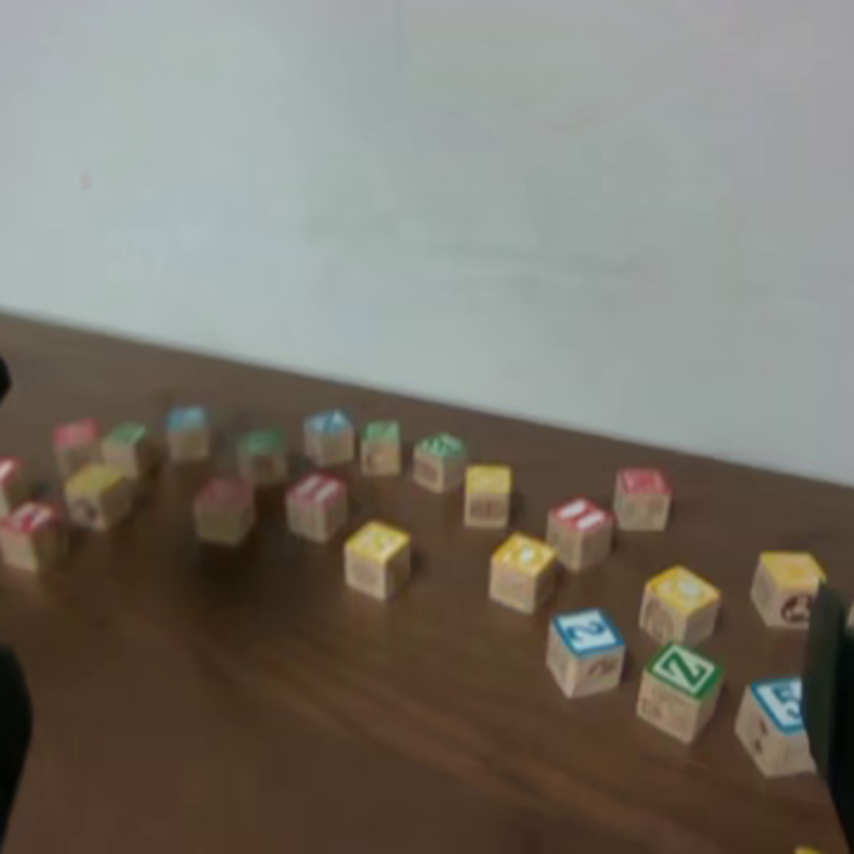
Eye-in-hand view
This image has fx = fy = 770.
the yellow block at [677, 584] sideways correction:
15cm to the right.
remaining stroke from the fingertips to the yellow block at [677, 584]:
28cm.
